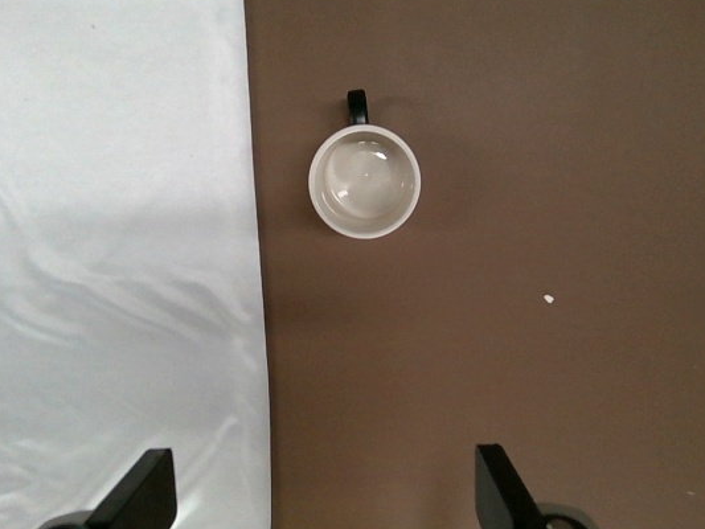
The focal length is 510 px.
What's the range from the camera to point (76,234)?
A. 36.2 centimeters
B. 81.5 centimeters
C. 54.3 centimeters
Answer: C
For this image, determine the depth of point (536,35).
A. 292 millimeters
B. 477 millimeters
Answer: B
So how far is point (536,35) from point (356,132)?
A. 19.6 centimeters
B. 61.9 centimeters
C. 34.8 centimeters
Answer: A
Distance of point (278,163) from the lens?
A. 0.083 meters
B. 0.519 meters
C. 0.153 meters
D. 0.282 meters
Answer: B
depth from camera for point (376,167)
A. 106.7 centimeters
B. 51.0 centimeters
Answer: B
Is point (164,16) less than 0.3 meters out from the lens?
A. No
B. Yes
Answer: A
